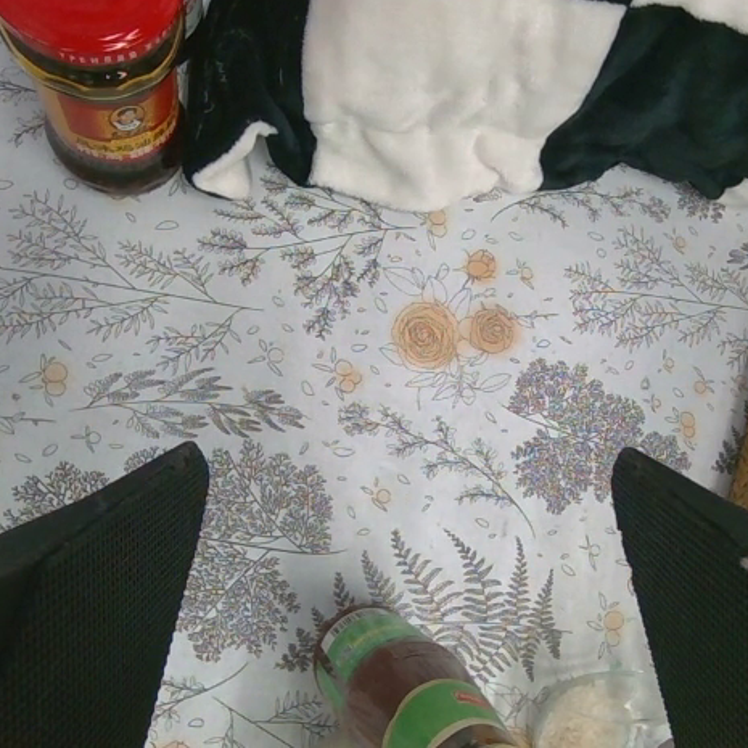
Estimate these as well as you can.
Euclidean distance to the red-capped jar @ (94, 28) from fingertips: 8 in
